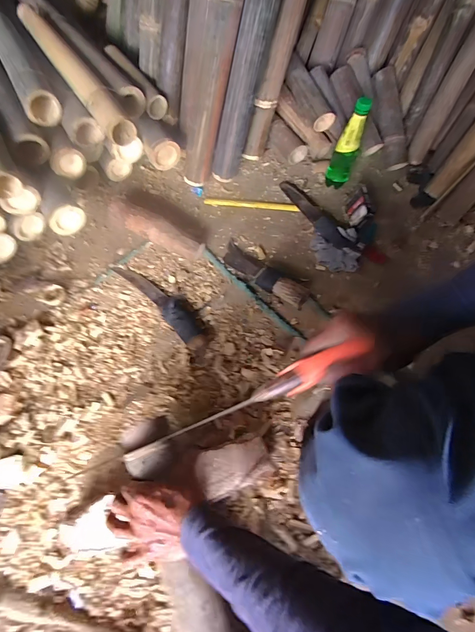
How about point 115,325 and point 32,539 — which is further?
point 115,325

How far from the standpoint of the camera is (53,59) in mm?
702

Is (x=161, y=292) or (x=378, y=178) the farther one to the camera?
(x=378, y=178)

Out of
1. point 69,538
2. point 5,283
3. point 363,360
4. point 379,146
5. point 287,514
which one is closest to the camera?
point 363,360

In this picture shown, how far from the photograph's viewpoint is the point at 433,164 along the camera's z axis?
0.826 m

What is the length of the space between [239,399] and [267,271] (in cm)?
27.0

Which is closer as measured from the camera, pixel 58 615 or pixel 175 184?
pixel 58 615

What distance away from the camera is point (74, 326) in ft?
2.254

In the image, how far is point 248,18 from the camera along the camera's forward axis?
57.3 centimetres

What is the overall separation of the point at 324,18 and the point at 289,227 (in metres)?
0.628

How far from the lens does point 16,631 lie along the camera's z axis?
502mm

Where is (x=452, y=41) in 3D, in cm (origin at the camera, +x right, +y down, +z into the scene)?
(51.7, -66.4, 75.4)

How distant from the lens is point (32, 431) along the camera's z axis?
1.973 feet

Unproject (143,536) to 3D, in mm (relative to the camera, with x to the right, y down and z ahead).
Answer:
(-121, 279, 439)

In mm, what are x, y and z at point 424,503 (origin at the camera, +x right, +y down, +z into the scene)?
(106, 106, 202)

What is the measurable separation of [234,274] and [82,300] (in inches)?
13.66

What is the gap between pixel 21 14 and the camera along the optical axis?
2.580 feet

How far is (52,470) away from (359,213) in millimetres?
810

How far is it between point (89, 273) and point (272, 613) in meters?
0.678

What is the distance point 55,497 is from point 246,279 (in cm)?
53.9

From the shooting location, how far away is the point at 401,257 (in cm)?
74.0

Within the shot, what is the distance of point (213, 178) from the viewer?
0.836 m

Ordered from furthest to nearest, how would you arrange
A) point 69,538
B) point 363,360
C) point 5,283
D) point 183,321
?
point 5,283 > point 183,321 > point 69,538 > point 363,360
